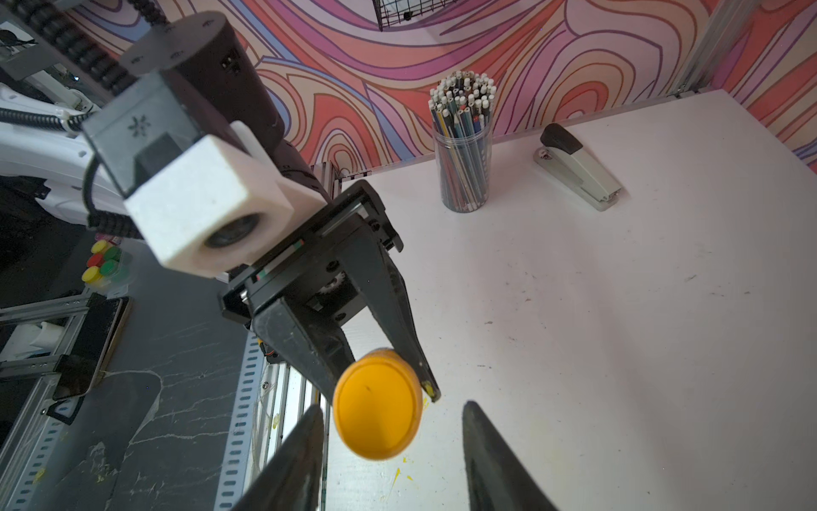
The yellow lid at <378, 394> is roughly 0.034 metres across.
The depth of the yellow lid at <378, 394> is 0.106 metres.
